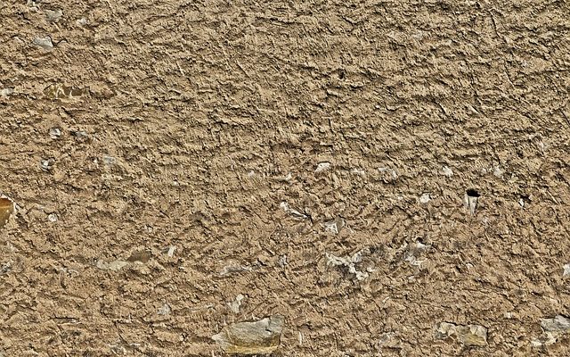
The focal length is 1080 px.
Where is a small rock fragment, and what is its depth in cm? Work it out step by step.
Location: (251, 336)
Opposite edges: (214, 340), (282, 329)
Size in pixels = √((282 − 214)² + (340 − 329)²) = 69 px
Real size ≈ 17.5 cm
Distance from the camera = focal length × real size / size in pixels = 1080 × 17.5 / 69 = 273.9 cm
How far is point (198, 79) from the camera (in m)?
2.743
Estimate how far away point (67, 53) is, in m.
2.737
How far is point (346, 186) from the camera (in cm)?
273.1
